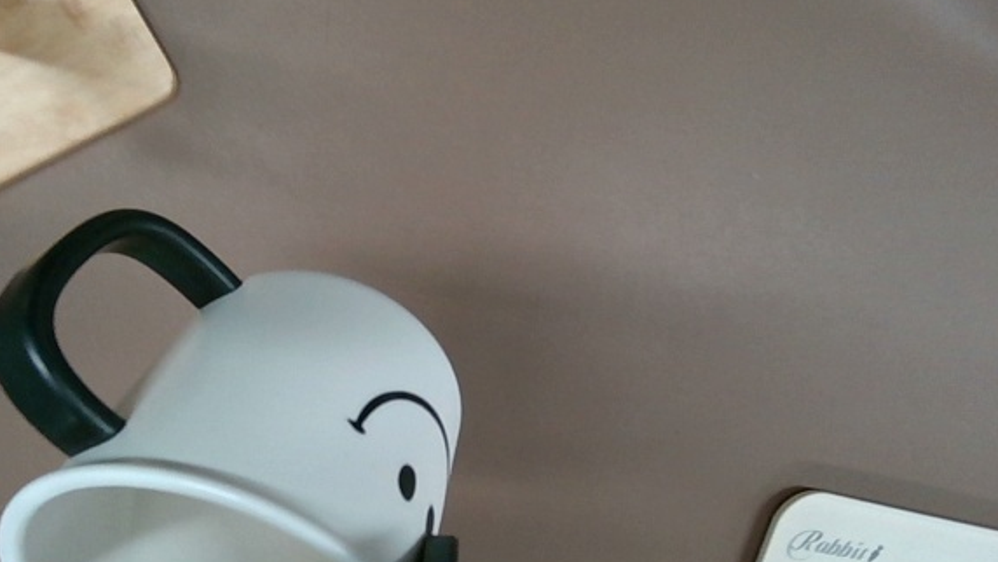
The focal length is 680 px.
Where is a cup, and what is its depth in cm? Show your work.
Position in the image: (276, 465)
Opposite edges: (12, 401), (437, 528)
Size in pixels = √((437 − 12)² + (528 − 401)²) = 444 px
Real size ≈ 8.9 cm
Depth = focal length × real size ÷ size in pixels = 680 × 8.9 ÷ 444 = 13.6 cm
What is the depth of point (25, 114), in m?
0.377
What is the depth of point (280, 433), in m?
0.135
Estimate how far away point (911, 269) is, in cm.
50.4
